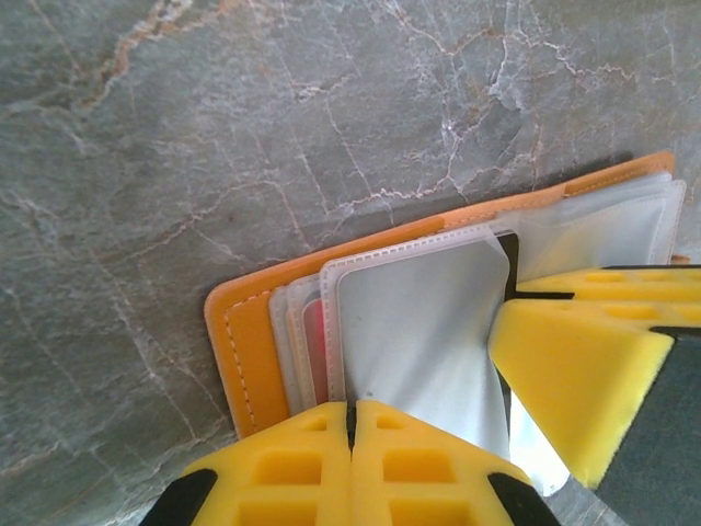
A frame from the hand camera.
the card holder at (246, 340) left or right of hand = left
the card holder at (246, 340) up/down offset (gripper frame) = up 22mm
